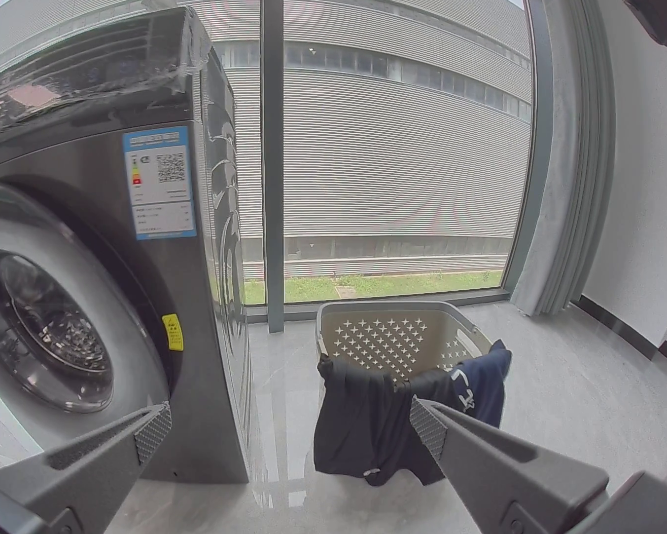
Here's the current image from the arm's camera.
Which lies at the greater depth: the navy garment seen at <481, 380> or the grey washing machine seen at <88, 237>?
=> the navy garment
